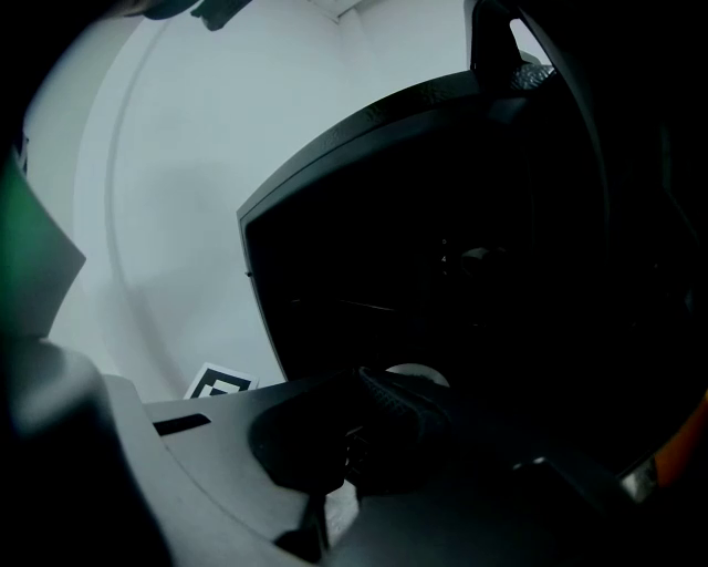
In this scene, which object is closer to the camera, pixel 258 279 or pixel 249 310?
pixel 258 279

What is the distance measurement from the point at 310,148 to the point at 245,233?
0.635 ft

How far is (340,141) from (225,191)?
0.457 metres

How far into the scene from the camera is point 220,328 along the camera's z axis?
0.380m

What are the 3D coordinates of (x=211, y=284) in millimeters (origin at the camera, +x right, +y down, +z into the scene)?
(-380, 0, 359)

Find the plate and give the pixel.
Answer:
[413, 369]

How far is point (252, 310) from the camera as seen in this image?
0.451 m

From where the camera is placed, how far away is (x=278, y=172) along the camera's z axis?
5.72 inches

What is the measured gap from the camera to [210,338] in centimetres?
35.9

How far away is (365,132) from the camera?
0.269 ft

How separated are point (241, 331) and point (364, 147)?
1.750 feet

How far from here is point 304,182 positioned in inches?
4.95

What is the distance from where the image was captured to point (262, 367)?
480 millimetres

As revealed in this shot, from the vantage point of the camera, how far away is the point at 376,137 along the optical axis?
0.261 ft

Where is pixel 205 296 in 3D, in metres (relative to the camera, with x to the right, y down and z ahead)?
(-0.394, 0.032, 0.347)

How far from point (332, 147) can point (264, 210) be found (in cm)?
12.5

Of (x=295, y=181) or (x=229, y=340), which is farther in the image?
(x=229, y=340)
